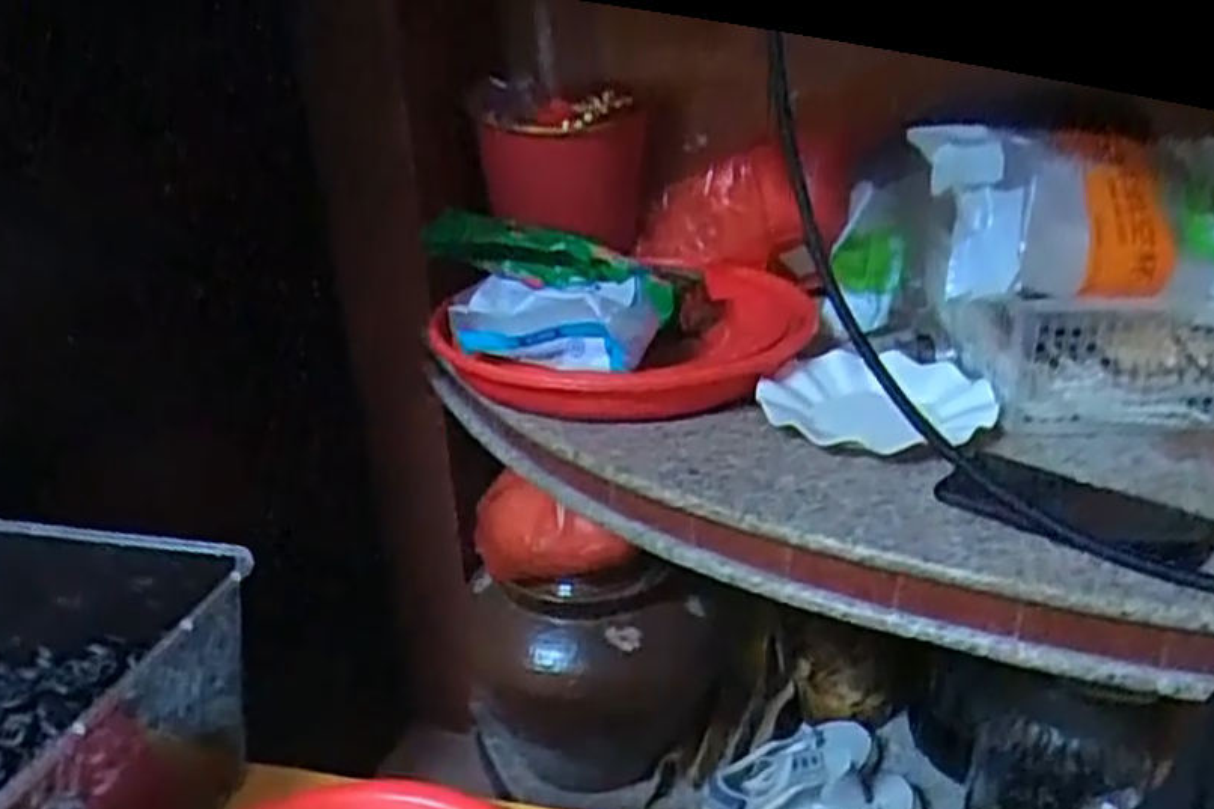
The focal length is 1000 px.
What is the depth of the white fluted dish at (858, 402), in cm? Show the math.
Endpoints: (755, 399), (1000, 407)
True size ≈ 20.2 cm
Size in the image = √((1000 − 755)² + (407 − 399)²) = 245 px
Distance = focal length × true size / size in the image = 1000 × 20.2 / 245 = 82.4 cm
